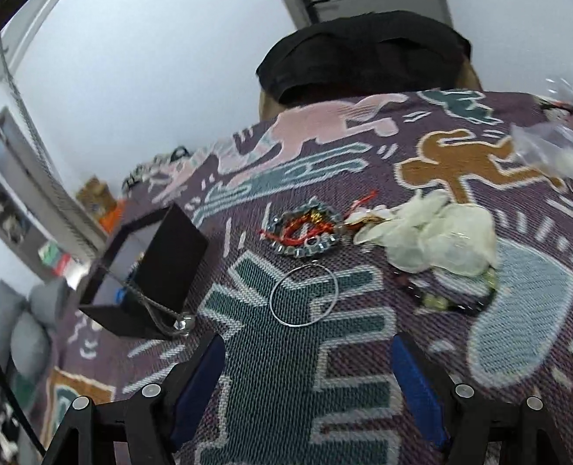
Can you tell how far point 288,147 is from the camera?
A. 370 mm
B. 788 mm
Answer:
A. 370 mm
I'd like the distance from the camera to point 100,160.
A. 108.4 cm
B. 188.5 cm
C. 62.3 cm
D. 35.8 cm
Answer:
B. 188.5 cm
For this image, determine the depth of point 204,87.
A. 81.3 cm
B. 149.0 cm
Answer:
B. 149.0 cm
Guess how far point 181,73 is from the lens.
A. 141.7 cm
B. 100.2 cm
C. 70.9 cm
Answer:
A. 141.7 cm
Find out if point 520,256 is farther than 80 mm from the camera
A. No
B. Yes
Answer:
B. Yes
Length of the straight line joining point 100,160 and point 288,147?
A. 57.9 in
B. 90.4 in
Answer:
B. 90.4 in
